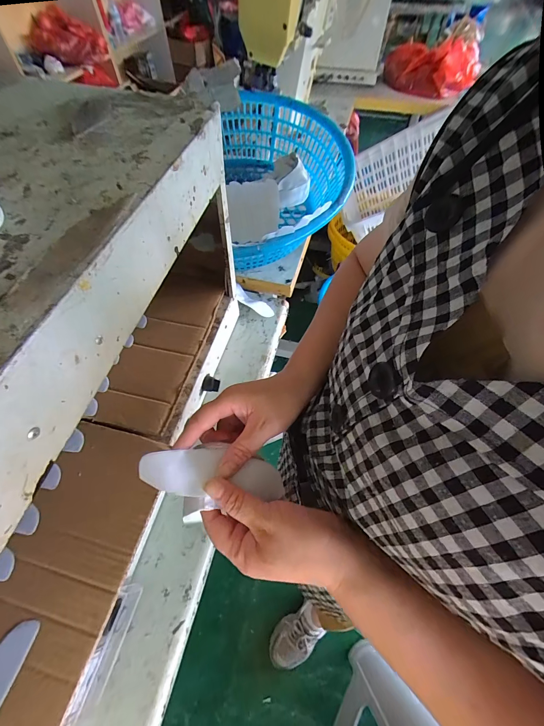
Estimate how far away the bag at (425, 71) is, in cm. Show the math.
Edges: (383, 69), (479, 68)
Physical span ≈ 38.0 cm
Apparent span = √((479 - 383)² + (69 - 68)²) = 96 px
Focal length ≈ 300 px
Distance from the camera = focal length · physical span / apparent span = 300 · 38.0 / 96 = 118.8 cm
